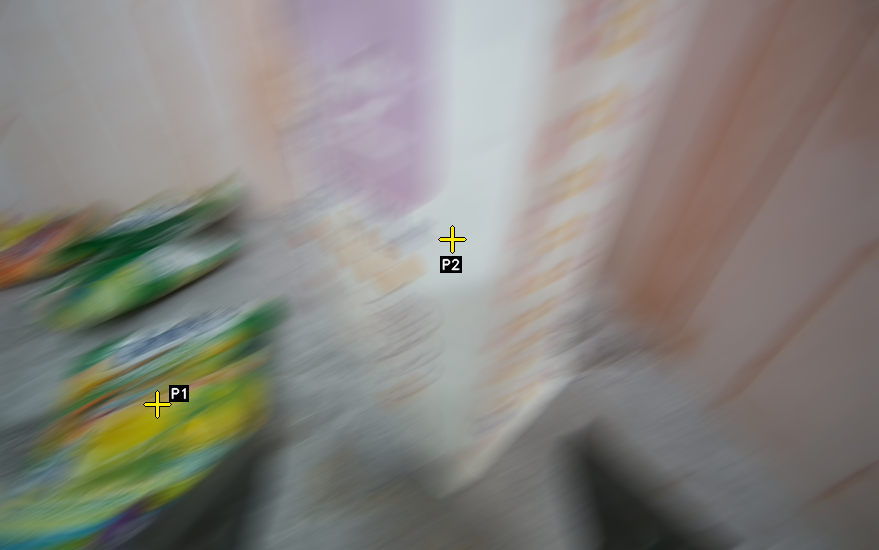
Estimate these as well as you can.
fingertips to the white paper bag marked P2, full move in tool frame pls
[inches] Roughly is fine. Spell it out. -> One inch right, two inches up, one inch forward
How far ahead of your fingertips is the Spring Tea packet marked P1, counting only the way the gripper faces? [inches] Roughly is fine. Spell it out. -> Three inches
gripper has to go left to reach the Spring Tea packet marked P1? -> Yes
